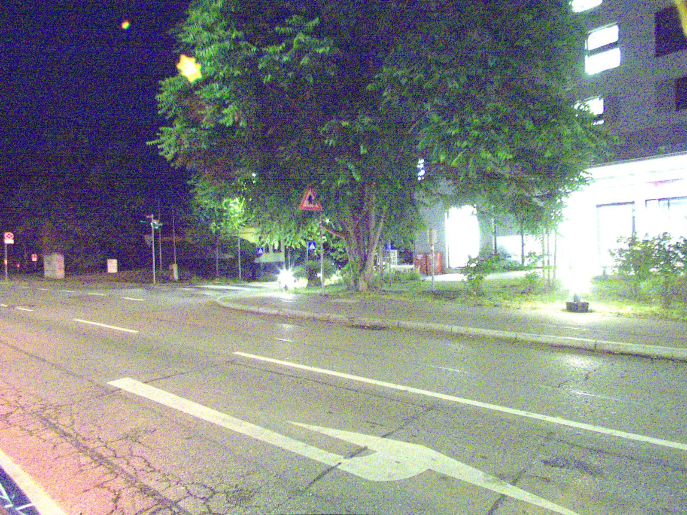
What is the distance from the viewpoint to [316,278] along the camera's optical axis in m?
21.1

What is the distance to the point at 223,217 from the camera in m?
31.9

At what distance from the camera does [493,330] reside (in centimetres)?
729

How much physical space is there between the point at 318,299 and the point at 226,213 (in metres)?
22.1

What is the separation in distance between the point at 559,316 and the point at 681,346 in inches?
93.7

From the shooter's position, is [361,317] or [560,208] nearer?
[361,317]

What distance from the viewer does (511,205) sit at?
1076 centimetres

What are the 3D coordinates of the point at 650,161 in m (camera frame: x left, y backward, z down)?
(-11.04, -15.77, -3.35)

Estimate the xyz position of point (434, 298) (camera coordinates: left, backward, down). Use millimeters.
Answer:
(-2473, -11723, 1066)

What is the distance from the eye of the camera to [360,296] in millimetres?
12093

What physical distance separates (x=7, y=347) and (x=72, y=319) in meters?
3.14

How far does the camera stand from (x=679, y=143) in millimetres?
17015

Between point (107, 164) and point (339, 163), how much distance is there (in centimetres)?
2531

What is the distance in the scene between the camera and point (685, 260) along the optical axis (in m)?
9.96

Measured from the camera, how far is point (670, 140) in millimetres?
17224

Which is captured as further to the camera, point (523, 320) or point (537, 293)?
point (537, 293)

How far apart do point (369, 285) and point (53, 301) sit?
11.0 m

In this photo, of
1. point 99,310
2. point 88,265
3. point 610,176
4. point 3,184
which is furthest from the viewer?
point 3,184

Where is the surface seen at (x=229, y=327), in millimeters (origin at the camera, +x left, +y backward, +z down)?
(2379, -8872, 1413)

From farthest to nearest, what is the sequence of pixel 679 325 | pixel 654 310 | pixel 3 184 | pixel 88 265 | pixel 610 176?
1. pixel 3 184
2. pixel 88 265
3. pixel 610 176
4. pixel 654 310
5. pixel 679 325

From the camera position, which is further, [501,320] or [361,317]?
[361,317]

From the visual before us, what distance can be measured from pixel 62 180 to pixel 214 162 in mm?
23774

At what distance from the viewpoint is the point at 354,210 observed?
520 inches
